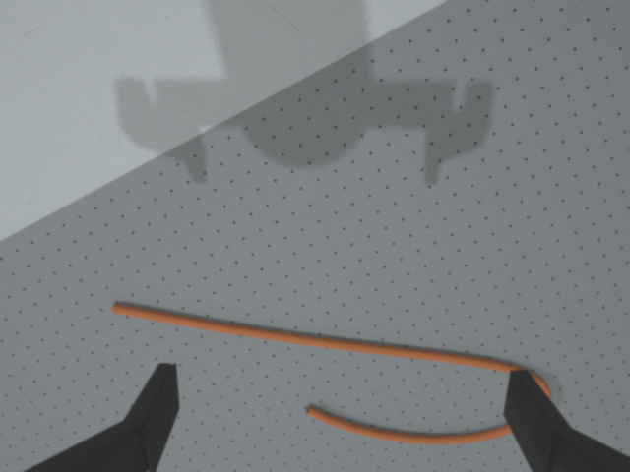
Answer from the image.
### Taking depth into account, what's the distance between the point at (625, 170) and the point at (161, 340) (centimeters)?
Best guess: 26 centimeters.

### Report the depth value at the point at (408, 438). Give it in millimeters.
The camera is 315 millimeters from the point at (408, 438).

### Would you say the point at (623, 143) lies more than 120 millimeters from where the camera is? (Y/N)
Y

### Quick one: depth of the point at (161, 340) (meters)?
0.30 meters.

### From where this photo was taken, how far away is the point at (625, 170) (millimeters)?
It's about 273 millimeters away.

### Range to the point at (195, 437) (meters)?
0.32 meters from the camera.

